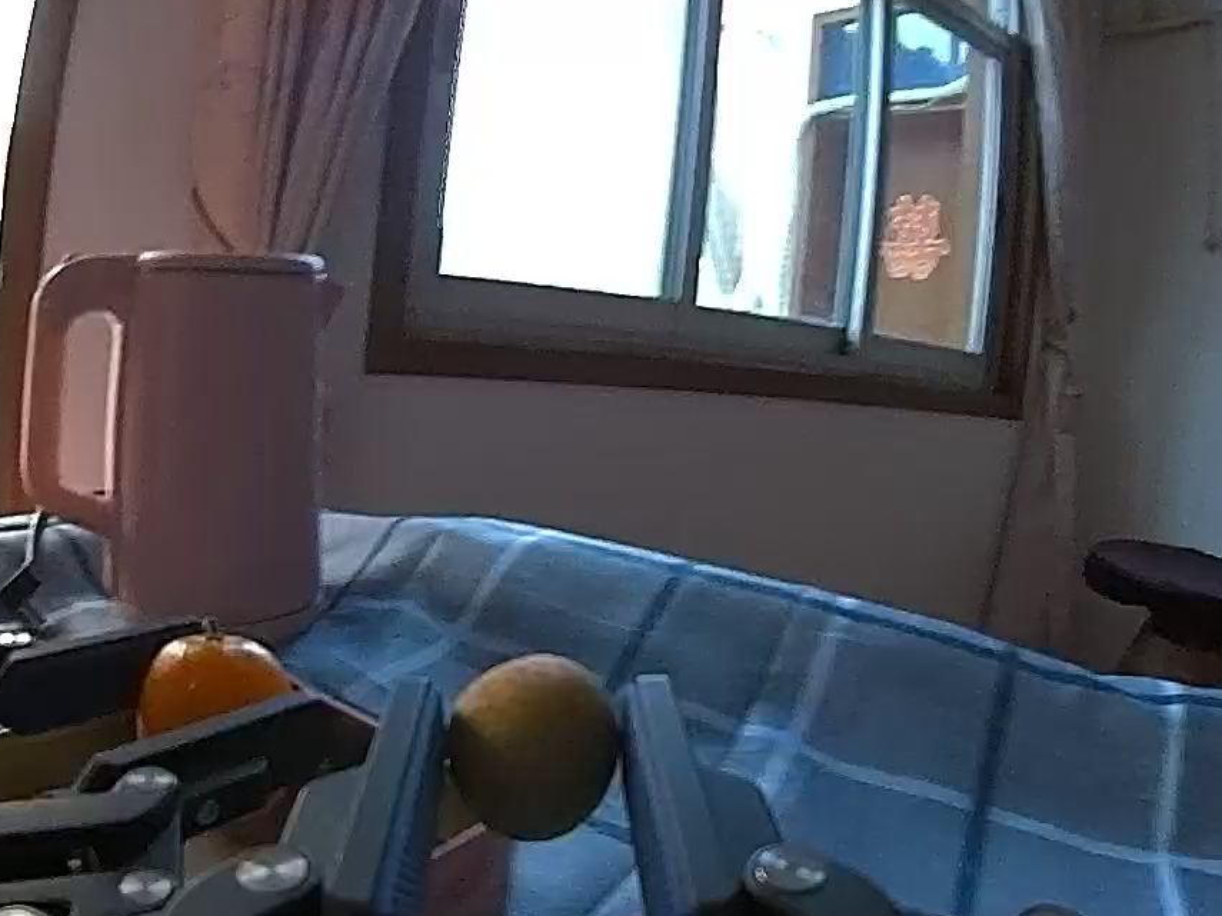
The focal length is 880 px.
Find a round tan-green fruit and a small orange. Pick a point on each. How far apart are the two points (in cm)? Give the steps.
Round tan-green fruit: at (530, 732), depth ~ 11.2 cm
Small orange: at (205, 675), depth ~ 16.3 cm
Gap across the image ~ 6.5 cm
Depth gap = 16.3 - 11.2 = 5.1 cm
Total distance = sqrt(gap across the image**2 + depth gap**2) = sqrt(6.5**2 + 5.1**2) = 8.3 cm
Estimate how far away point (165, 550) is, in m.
0.477
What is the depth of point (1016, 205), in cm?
208.6
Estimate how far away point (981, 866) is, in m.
0.318
